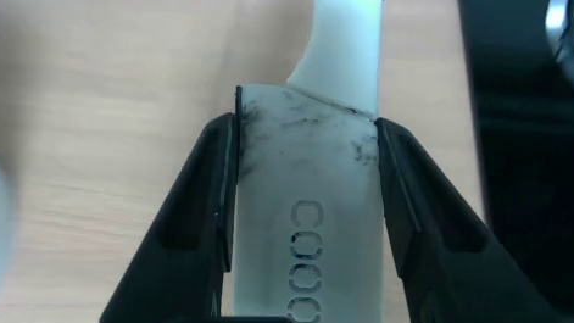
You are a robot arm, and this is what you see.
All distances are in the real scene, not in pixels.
Q: Kindly provide the distance between pixel [26, 29] and pixel [51, 228].
A: 7.6in
Q: How far away does the white blade located at [308, 215] sit from the point where this was shot?
A: 4.5in
Q: How far does pixel [366, 305] lie from the point of view of this shot?
A: 4.5in
